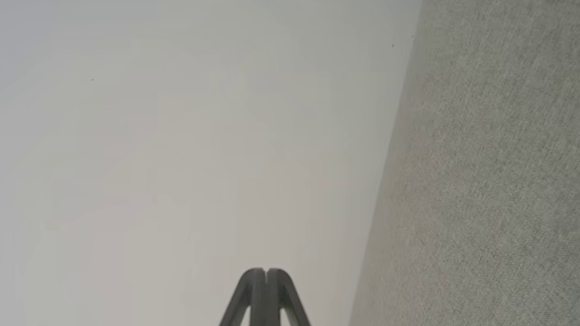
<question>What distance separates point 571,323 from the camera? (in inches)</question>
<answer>I'd say 6.4 inches.</answer>
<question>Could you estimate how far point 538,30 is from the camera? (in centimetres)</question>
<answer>Its depth is about 19.5 centimetres.</answer>
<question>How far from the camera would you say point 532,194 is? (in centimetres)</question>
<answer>It's about 19.1 centimetres away.</answer>
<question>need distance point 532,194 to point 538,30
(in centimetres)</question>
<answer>It comes to 7.4 centimetres.</answer>
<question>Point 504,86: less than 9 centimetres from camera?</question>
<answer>No.</answer>
